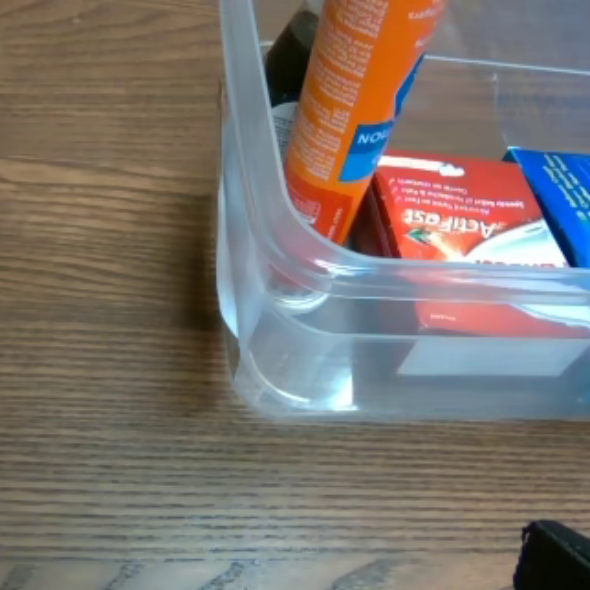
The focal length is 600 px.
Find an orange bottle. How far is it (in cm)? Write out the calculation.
Position in the image: (350, 101)
Opposite edges: (303, 85), (393, 123)
Apparent size = √((393 − 303)² + (123 − 85)²) = 98 px
Real size ≈ 2.7 cm
Depth = focal length × real size / apparent size = 600 × 2.7 / 98 = 16.5 cm
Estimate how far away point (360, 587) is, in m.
0.183
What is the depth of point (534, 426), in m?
0.223
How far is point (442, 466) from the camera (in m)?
0.208
